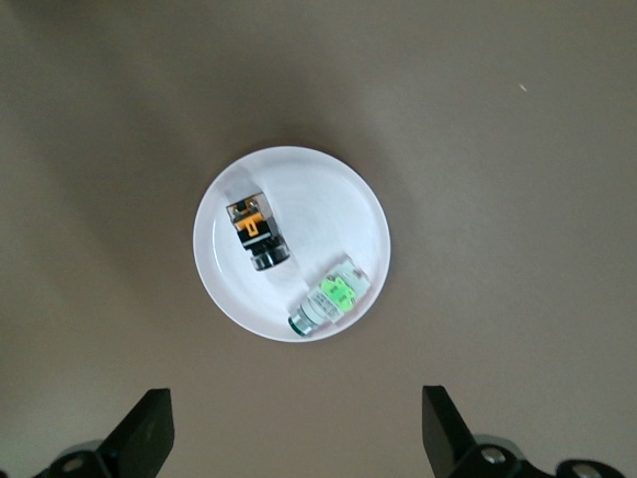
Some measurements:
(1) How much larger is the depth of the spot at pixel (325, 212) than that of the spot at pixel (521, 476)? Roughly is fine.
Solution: about 12 inches
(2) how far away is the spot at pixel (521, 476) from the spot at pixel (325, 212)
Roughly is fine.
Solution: about 12 inches
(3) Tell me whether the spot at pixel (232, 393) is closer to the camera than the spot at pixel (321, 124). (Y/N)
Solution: N
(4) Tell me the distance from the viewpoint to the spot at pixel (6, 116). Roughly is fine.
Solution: about 16 inches
